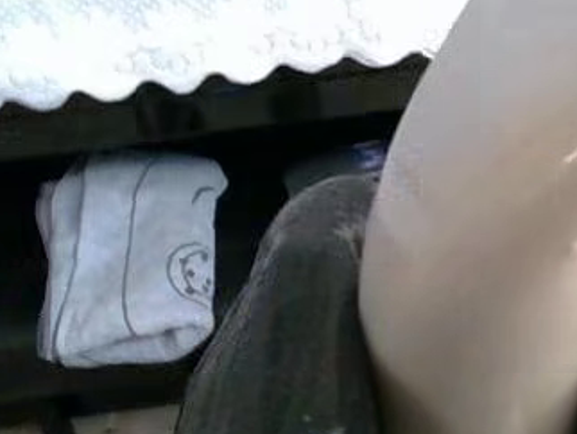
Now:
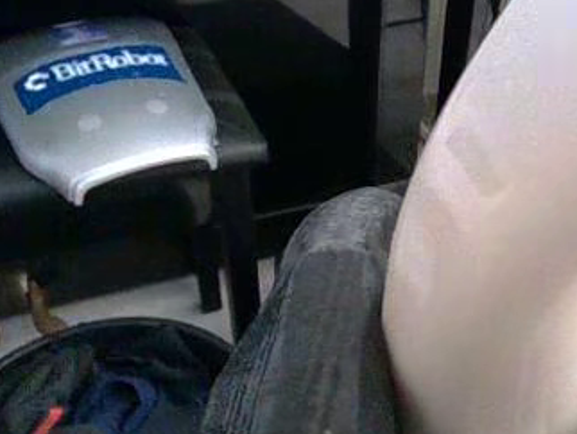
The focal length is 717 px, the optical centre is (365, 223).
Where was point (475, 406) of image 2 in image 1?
moved
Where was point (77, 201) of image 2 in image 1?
hidden
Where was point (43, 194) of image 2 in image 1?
hidden
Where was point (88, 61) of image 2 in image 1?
hidden
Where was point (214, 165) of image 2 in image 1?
hidden
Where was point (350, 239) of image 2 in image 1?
moved
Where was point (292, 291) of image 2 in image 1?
on the gripper
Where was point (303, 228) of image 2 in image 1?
on the gripper
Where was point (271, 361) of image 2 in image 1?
on the gripper
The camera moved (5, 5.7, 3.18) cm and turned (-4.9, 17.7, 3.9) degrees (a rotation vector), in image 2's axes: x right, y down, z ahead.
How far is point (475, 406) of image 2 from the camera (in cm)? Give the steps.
Match in image 1: it moved, so can't triangulate
Depth ≈ 6.0 cm
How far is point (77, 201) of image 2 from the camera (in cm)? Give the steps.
Match in image 1: hidden, so can't triangulate
Depth ≈ 58.8 cm
